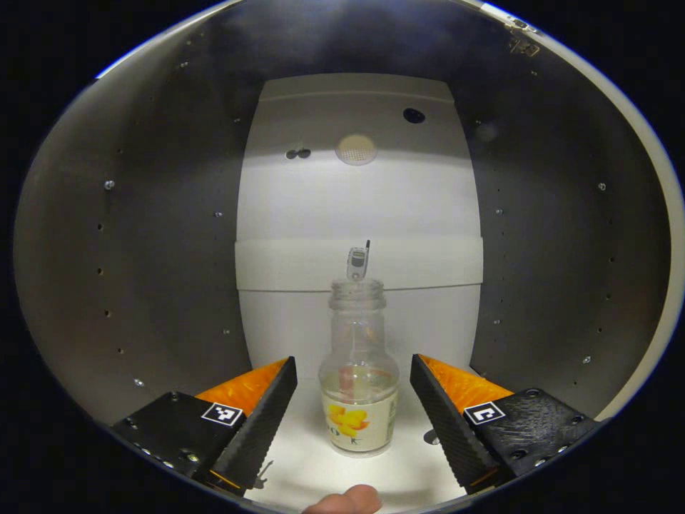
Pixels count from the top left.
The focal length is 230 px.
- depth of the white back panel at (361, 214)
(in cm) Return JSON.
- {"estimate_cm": 27.8}
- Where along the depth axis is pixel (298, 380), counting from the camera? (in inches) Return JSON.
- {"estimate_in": 11.3}
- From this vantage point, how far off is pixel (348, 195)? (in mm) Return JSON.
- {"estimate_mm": 279}
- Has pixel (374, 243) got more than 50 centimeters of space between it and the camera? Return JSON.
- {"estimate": false}
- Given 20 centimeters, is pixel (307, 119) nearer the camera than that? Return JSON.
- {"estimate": false}
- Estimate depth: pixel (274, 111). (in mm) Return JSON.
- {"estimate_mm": 284}
